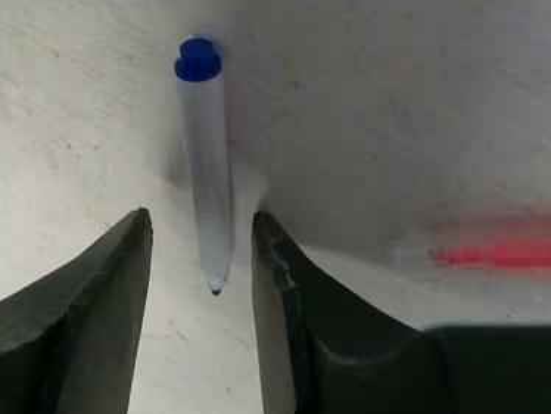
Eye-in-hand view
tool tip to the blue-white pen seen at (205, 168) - 1.9 cm
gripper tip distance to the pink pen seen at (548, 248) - 7.9 cm
